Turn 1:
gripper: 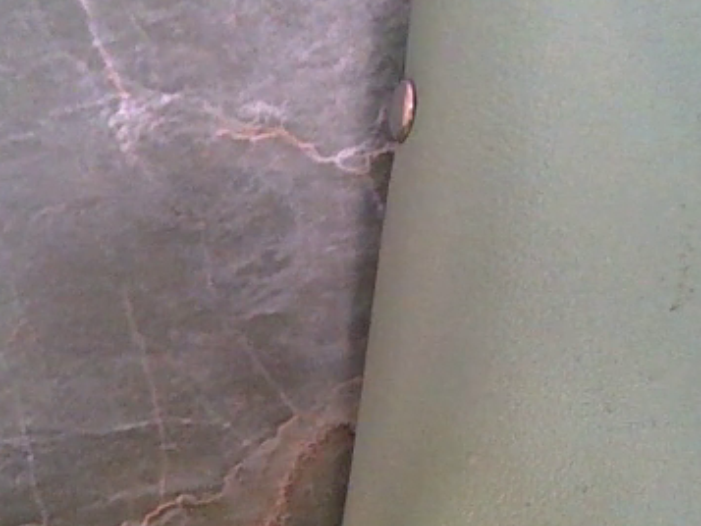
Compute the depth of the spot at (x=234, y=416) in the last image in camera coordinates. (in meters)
0.090 m.

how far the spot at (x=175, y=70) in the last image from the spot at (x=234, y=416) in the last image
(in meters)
0.040 m.

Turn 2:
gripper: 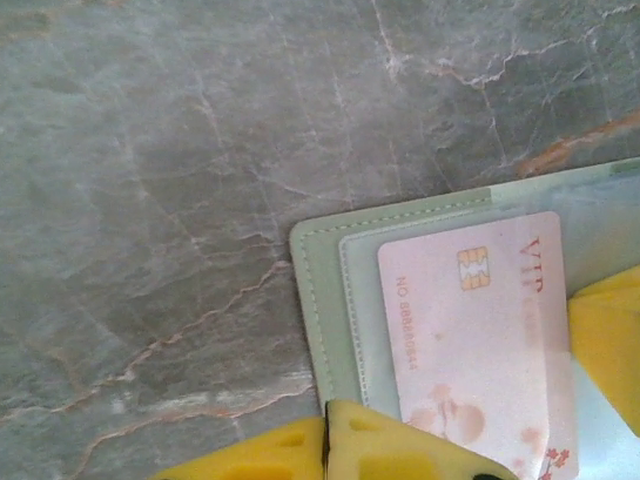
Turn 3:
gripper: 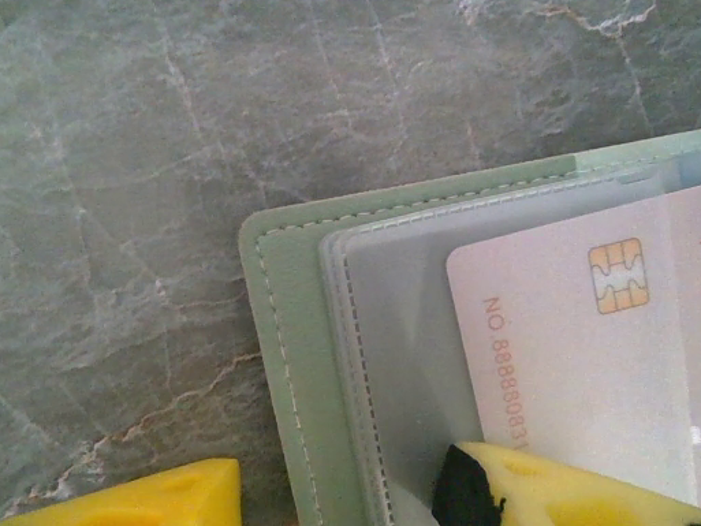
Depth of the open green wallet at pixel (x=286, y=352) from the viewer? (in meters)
0.090 m.

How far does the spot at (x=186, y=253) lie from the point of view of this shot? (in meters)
0.089 m.

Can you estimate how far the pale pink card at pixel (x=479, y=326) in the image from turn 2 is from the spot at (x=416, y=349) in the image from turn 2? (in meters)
0.020 m.

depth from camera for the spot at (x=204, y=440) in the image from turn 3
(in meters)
0.092 m.

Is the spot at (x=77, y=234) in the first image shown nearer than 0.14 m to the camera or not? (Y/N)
Y.

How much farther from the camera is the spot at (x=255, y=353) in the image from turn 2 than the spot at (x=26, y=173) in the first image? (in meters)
0.042 m.

